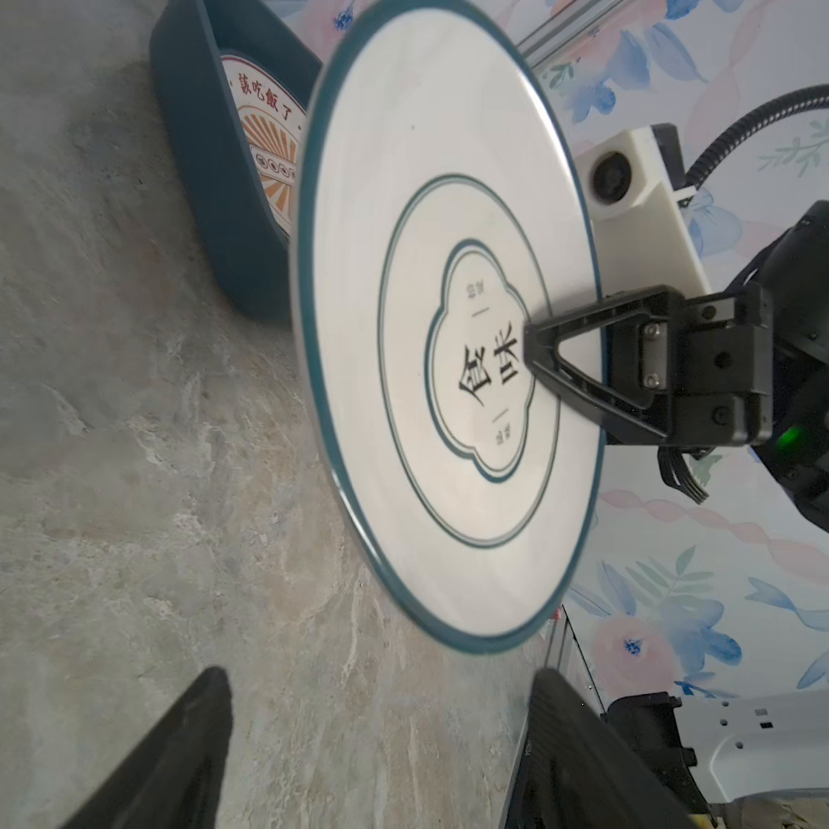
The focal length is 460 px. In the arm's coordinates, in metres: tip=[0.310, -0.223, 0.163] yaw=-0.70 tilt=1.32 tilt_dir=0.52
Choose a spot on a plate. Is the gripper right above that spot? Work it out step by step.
Plate: pixel (450, 503)
Going straight down, the gripper lands at: (45, 742)
Gap right in the image ≈ 0.031 m
Gap up in the image ≈ 0.052 m
Image right, in the arm's axes = (cos(yaw), sin(yaw)) = (cos(-0.70), sin(-0.70)) = (0.765, -0.644)
Image up, in the arm's axes = (-sin(yaw), cos(yaw)) = (0.644, 0.765)
Move = gap right * image right + gap up * image up = 0.031 * (0.765, -0.644) + 0.052 * (0.644, 0.765) = (0.057, 0.020) m
Target = tip + move = (0.310, -0.223) + (0.057, 0.020) = (0.367, -0.203) m
Distance to move = sqrt(0.057^2 + 0.020^2) = 0.060 m
Lined up (within 0.02 m)? 0.060 >= 0.02, so no
